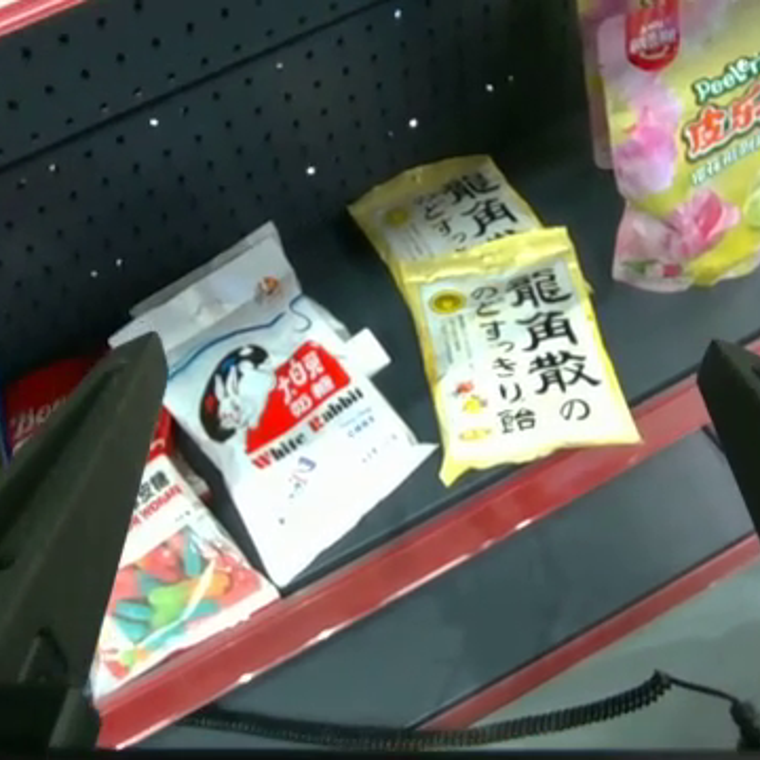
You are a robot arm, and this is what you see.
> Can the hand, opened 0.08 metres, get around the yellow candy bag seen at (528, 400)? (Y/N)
N
